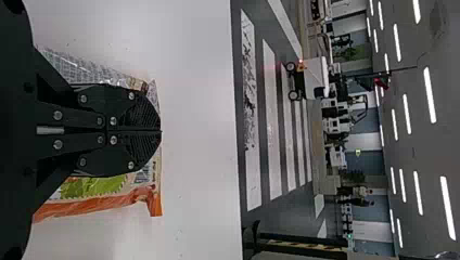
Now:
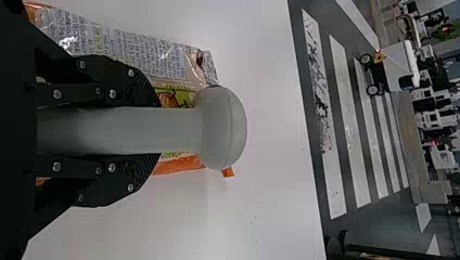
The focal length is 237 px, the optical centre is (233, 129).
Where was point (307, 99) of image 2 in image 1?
[238, 99]
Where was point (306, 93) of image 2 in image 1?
[238, 93]
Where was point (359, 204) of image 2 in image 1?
[272, 196]
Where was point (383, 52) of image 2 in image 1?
[305, 63]
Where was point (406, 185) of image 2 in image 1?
[309, 179]
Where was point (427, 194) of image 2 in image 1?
[324, 186]
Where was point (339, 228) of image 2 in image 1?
[253, 218]
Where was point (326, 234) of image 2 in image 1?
[243, 225]
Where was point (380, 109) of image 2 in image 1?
[297, 113]
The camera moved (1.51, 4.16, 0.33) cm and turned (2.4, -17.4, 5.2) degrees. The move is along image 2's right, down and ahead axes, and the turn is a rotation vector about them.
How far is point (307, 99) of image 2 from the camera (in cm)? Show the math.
In image 1: (238, 99)
Lens distortion: small
With the camera's turn undone = (238, 99) rotated by (-2.4, 17.4, -5.2) degrees = (310, 104)
Disparity in y = 104 - 99 = 5 px, too small to triangulate
Depth ≈ 231.4 cm
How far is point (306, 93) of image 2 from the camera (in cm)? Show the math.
In image 1: (238, 93)
Lens distortion: small
With the camera's turn undone = (238, 93) rotated by (-2.4, 17.4, -5.2) degrees = (309, 98)
Disparity in y = 98 - 93 = 5 px, too small to triangulate
Depth ≈ 231.1 cm
